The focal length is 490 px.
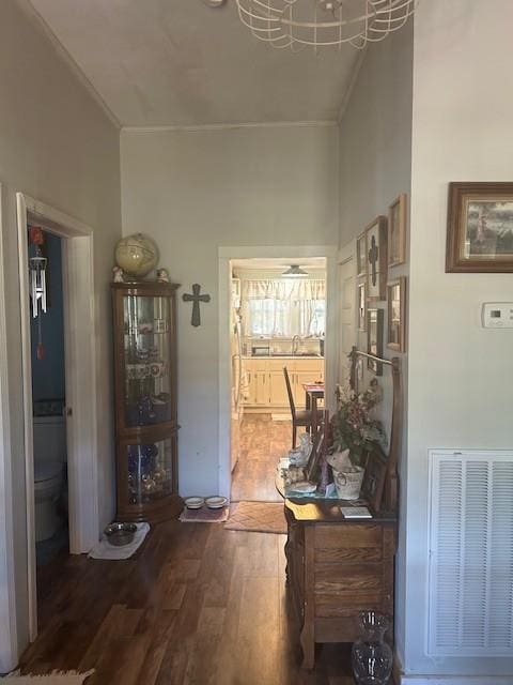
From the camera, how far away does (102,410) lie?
11.2 ft

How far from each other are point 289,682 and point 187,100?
3.45 m

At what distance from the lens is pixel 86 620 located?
8.23ft

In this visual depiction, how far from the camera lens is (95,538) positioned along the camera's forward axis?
10.7 ft

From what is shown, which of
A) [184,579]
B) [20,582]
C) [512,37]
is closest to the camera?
[512,37]

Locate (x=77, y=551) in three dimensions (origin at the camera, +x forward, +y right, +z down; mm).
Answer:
(3211, -1174, 1370)

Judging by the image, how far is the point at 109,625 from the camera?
2.46 meters

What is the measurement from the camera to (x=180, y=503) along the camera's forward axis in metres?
3.91

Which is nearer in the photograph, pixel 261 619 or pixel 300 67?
pixel 261 619

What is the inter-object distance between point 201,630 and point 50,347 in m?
2.43

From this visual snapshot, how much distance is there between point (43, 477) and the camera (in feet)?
10.6

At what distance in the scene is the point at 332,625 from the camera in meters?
2.13

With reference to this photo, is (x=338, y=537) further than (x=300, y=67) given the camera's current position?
No

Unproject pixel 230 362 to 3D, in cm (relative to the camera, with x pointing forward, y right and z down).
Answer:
(404, -22, 16)

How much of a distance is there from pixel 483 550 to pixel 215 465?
7.85 feet

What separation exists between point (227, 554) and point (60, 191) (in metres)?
2.45

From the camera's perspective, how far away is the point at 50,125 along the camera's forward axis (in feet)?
8.64

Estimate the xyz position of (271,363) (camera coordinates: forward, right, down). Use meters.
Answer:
(7.81, 0.25, 0.33)

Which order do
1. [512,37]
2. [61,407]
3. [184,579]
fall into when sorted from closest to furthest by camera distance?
[512,37], [184,579], [61,407]

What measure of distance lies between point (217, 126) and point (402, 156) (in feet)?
7.25

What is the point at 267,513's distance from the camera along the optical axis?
3850mm

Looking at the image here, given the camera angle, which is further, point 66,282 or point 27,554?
point 66,282

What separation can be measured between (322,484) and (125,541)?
5.52ft
